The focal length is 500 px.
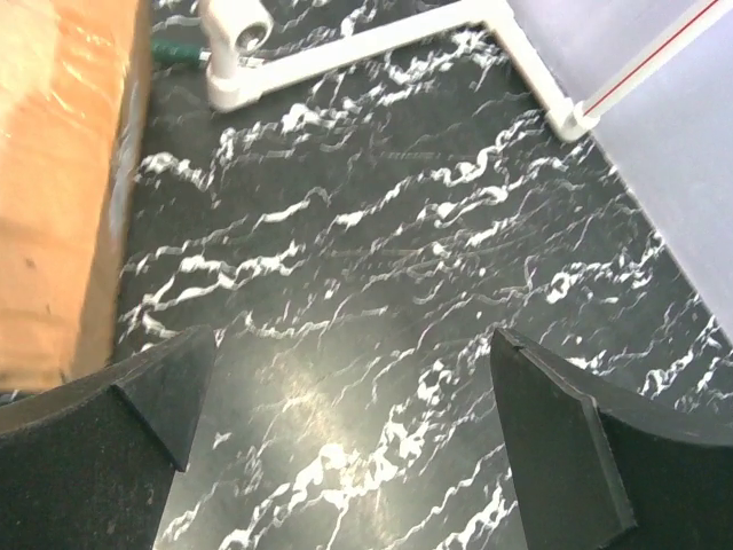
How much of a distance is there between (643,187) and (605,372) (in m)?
0.25

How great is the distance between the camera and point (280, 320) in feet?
1.54

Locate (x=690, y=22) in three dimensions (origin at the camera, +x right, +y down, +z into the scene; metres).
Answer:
(0.287, -0.224, 0.432)

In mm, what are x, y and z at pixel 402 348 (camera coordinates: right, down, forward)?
(36, 74, 495)

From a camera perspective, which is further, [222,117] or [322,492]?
[222,117]

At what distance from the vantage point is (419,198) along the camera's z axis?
54.7 centimetres

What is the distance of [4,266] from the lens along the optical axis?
23.7cm

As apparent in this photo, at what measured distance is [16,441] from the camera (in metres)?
0.07

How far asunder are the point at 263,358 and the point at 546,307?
31.4cm

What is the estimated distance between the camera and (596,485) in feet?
0.26

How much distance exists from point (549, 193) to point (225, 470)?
1.533 ft

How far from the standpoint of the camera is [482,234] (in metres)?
0.56

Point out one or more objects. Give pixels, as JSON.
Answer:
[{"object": "box", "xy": [4, 172]}]

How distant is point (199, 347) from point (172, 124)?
16.43 inches

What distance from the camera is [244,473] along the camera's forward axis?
427 mm

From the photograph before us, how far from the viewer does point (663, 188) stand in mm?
601

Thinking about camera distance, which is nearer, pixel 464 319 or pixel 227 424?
pixel 227 424

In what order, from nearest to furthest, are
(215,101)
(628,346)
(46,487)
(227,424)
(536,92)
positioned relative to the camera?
(46,487) → (227,424) → (215,101) → (628,346) → (536,92)
